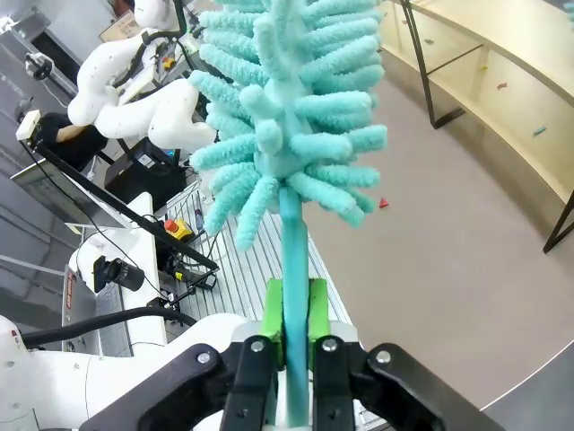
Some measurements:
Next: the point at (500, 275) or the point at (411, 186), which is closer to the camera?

the point at (500, 275)

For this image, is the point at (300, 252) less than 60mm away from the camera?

no

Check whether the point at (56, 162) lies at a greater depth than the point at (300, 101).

yes

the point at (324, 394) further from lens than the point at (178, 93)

no

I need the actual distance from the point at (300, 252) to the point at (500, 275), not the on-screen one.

556mm

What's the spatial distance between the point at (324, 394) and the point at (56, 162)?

598mm

